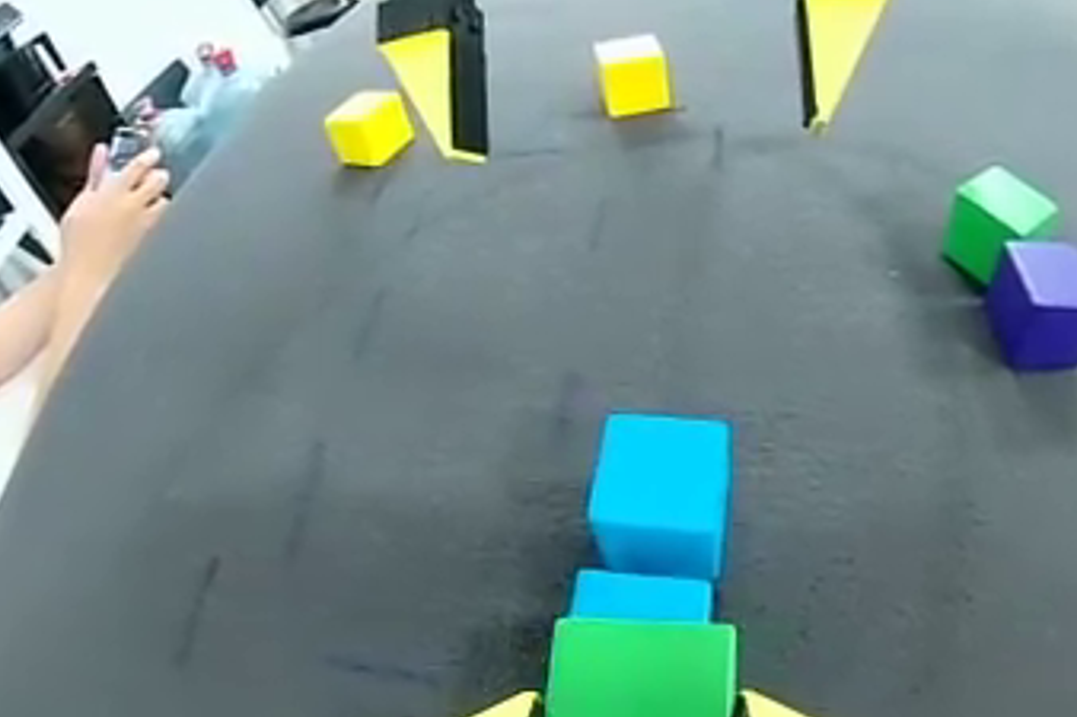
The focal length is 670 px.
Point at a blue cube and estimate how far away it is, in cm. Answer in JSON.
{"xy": [664, 466], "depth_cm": 16.1}
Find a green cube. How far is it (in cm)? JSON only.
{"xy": [638, 686], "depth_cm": 10.4}
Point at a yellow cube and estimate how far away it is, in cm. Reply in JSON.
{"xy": [368, 129], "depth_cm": 29.0}
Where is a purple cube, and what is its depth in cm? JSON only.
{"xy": [1046, 304], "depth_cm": 17.3}
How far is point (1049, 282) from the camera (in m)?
0.18
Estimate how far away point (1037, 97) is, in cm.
29.1
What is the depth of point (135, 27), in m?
1.36
